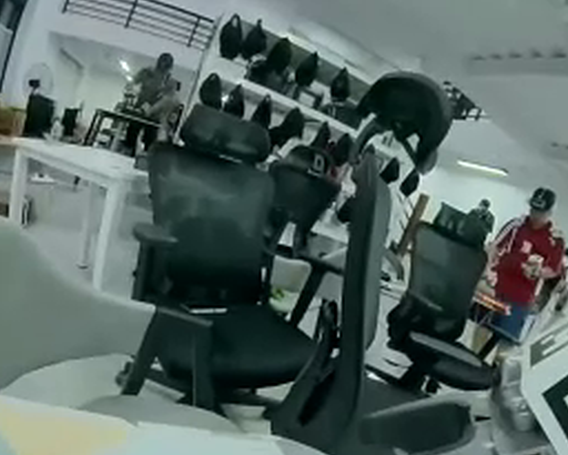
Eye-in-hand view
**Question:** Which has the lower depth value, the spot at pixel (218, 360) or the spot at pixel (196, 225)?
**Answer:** The spot at pixel (218, 360)

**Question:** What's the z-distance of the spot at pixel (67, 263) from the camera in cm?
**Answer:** ~204.2 cm

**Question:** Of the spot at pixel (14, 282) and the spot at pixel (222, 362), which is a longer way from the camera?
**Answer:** The spot at pixel (222, 362)

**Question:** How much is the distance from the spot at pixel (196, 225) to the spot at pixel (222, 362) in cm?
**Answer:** ~55.7 cm

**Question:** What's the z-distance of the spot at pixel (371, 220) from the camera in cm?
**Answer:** ~48.3 cm

